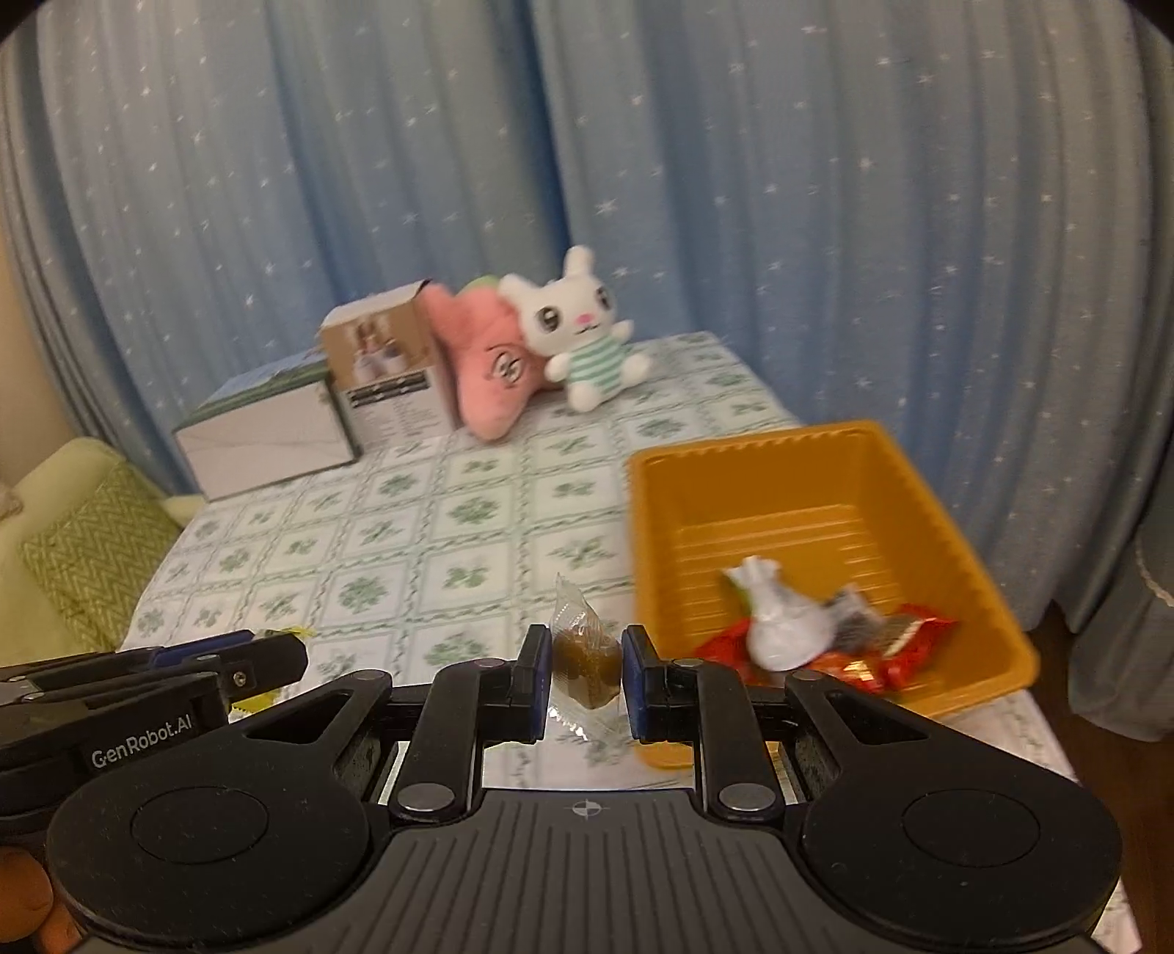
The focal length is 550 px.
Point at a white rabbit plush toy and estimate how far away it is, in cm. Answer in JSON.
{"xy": [569, 323], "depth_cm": 61.7}
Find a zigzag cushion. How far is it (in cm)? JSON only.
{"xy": [116, 564], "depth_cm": 97.3}
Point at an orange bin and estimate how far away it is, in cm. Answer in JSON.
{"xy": [829, 501], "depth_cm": 44.5}
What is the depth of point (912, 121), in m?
0.57
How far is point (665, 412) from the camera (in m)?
0.63
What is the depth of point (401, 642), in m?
0.42
